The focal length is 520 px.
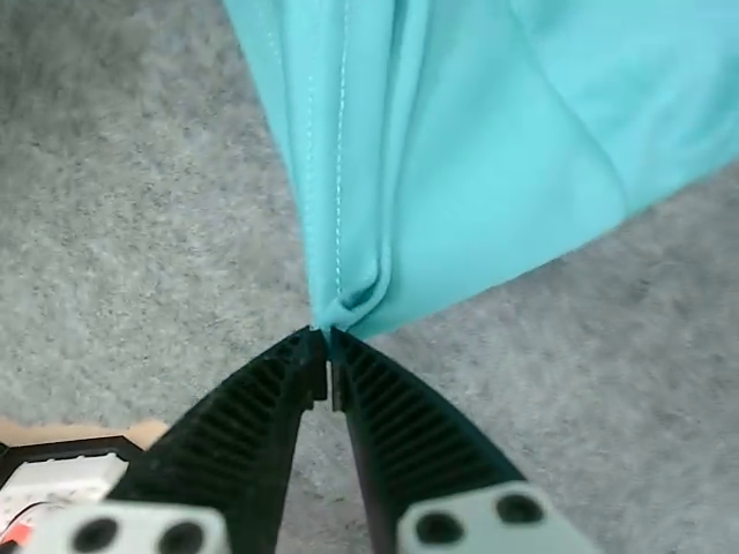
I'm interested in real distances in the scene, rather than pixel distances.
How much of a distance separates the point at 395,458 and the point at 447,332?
11.4 centimetres

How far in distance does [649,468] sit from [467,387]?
0.094 m

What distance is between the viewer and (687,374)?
0.205 m

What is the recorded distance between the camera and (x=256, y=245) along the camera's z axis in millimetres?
188

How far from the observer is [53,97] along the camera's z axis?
16.6 cm

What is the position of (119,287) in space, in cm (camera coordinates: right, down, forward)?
(-9.2, 0.7, 20.0)

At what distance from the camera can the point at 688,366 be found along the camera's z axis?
0.203m

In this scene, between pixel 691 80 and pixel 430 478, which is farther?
pixel 691 80

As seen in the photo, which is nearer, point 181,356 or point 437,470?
point 437,470

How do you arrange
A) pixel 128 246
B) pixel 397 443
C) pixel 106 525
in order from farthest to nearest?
pixel 128 246 → pixel 397 443 → pixel 106 525

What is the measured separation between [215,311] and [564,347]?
13.5cm

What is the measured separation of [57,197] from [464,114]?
0.462 feet

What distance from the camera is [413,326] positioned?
201mm

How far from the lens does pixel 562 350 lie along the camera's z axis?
203 millimetres

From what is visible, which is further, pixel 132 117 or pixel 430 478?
pixel 132 117

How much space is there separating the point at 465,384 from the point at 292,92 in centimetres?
13.4

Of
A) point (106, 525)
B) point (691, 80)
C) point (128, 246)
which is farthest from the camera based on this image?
point (128, 246)

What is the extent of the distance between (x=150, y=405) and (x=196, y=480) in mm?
160

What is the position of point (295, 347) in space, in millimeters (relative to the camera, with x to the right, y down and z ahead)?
(-16, 19, 125)

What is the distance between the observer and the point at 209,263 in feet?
0.633

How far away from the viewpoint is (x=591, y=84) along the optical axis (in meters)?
0.149

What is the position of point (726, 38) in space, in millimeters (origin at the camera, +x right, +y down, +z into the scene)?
(98, -62, 140)

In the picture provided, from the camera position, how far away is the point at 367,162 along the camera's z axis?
0.492ft
